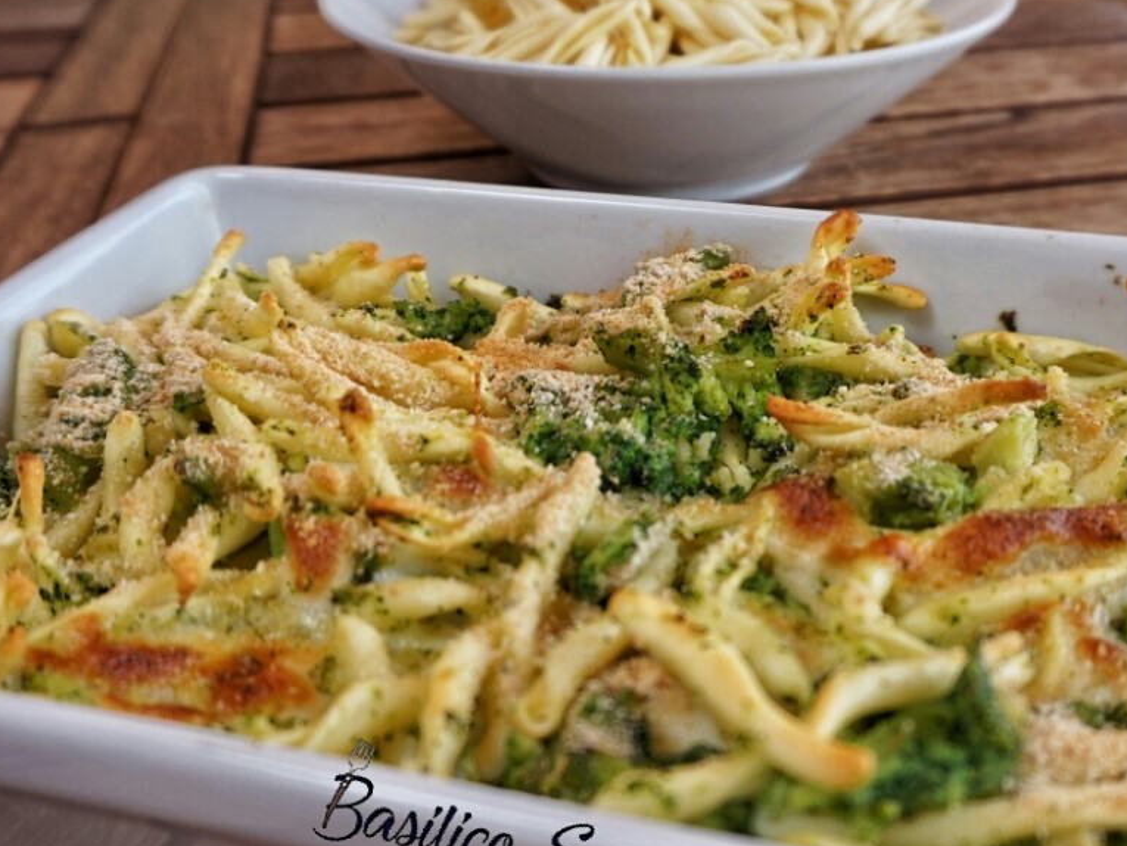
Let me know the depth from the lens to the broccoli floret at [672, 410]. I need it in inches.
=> 15.6 inches
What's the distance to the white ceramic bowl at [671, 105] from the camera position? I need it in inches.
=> 19.4 inches
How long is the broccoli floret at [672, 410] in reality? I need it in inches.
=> 2.3 inches
